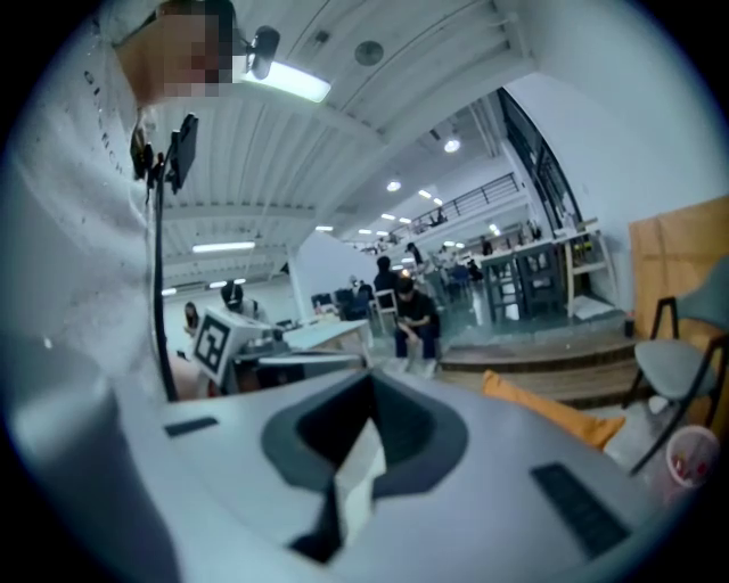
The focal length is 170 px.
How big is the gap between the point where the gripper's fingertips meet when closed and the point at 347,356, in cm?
4.5

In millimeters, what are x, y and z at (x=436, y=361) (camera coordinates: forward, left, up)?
(1659, -721, -800)

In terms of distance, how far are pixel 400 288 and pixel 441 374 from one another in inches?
36.82

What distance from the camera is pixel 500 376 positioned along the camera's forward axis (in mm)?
1061

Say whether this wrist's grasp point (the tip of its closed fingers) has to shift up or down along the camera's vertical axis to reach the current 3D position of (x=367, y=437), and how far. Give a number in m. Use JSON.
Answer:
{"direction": "down", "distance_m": 1.037}

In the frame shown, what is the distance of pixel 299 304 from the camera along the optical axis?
420.8cm

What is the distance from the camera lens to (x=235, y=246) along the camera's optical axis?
8.993 ft

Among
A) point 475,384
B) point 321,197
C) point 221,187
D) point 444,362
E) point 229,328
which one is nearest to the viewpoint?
point 229,328

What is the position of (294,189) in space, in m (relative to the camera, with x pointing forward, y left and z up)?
(2.368, 1.168, 1.521)

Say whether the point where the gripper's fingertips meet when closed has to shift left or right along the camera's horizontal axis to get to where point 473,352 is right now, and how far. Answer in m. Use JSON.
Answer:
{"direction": "right", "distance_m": 1.006}

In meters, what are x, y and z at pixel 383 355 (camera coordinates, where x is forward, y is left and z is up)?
(2.535, -0.226, -1.081)

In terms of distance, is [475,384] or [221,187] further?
[221,187]

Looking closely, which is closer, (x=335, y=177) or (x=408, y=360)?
(x=408, y=360)

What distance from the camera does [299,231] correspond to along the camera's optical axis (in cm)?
368.8

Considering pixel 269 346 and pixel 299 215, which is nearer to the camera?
pixel 269 346

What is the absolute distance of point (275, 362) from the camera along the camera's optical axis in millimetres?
136

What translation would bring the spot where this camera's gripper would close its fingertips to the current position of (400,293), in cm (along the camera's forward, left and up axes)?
(168.6, -34.3, -2.2)

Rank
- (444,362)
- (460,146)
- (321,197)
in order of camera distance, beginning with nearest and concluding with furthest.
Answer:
(444,362) → (321,197) → (460,146)

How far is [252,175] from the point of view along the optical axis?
69.15 inches

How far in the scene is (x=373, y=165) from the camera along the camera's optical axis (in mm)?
1980

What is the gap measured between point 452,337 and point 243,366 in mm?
2036

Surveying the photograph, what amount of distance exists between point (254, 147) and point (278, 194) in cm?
98.6

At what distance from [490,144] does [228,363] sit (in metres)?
7.811

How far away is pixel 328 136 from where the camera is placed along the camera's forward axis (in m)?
1.565

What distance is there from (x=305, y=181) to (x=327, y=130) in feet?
3.063

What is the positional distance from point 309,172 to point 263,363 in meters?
2.682

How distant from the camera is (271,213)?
2.529m
